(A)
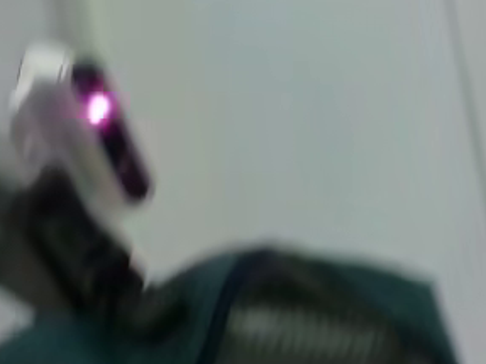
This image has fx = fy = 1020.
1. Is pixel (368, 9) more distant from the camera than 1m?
No
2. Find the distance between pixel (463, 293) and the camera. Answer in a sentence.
The z-distance from the camera to pixel (463, 293) is 0.75m.
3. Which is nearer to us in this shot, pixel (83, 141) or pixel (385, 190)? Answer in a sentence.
Comparing pixel (83, 141) with pixel (385, 190), the nearer to the camera is pixel (83, 141).
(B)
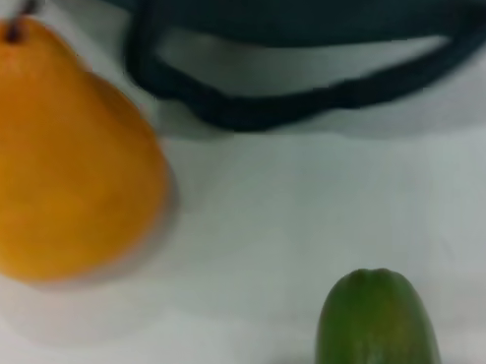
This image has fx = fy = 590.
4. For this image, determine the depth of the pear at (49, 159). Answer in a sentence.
The picture puts the pear at (49, 159) at a depth of 0.18m.
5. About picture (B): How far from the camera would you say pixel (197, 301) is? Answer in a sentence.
The estimated depth of pixel (197, 301) from the camera is 0.23m.
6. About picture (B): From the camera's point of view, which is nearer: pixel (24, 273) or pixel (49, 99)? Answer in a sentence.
Of pixel (24, 273) and pixel (49, 99), the shallower in depth is pixel (49, 99).
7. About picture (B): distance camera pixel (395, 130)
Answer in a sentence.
Pixel (395, 130) has a depth from the camera of 0.27m.
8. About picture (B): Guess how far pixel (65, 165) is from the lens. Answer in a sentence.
The z-distance from the camera to pixel (65, 165) is 0.19m.
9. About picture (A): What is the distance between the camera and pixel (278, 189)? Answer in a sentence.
The estimated depth of pixel (278, 189) from the camera is 0.95m.
